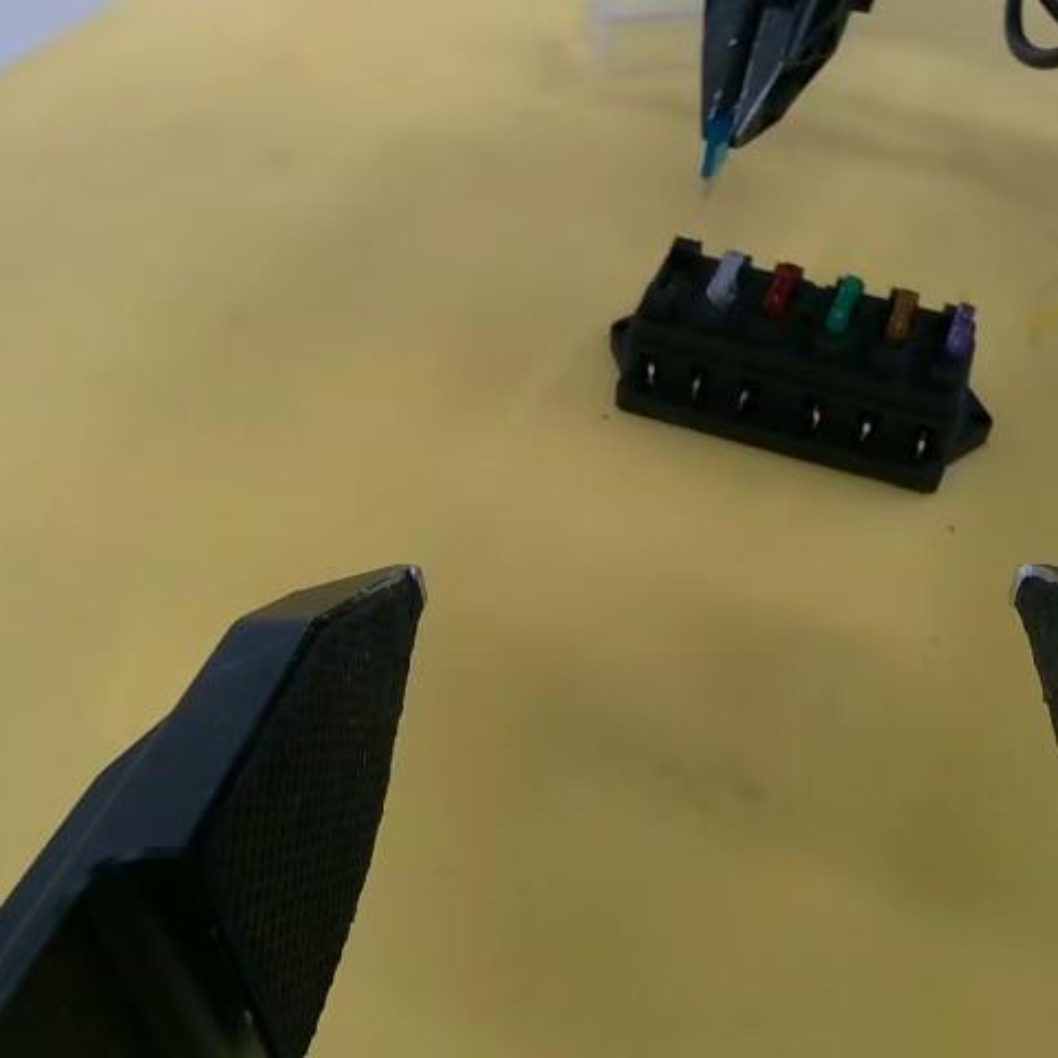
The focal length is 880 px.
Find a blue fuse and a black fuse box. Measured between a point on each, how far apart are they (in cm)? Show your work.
Blue fuse: pixel (721, 287), depth ≈ 23.5 cm
Black fuse box: pixel (865, 402), depth ≈ 23.0 cm
Difference in the image plane ≈ 4.9 cm
Depth difference = 23.5 − 23.0 = 0.5 cm
Straight-line distance = √(difference in the image plane² + depth difference²) = √(4.9² + 0.5²) = 4.9 cm
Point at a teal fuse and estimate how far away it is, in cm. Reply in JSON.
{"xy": [849, 287], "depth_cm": 23.1}
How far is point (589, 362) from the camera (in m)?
0.263
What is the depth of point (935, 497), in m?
0.237
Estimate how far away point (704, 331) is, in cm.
23.4
